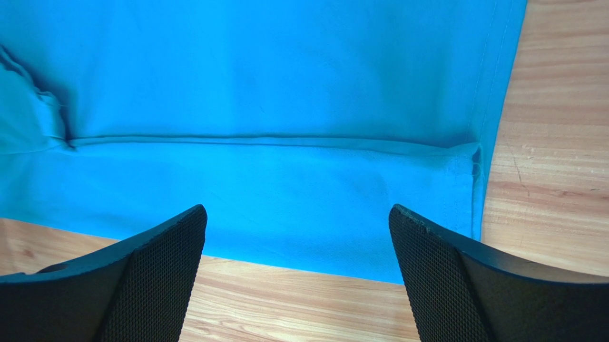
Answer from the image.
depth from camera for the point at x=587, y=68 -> Close to 7.1 in.
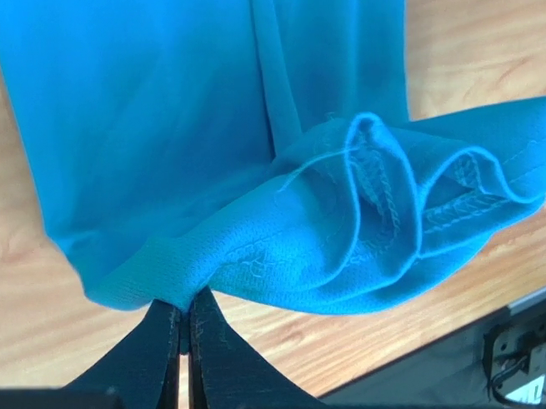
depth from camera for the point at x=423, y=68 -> Close to 12.7 in.
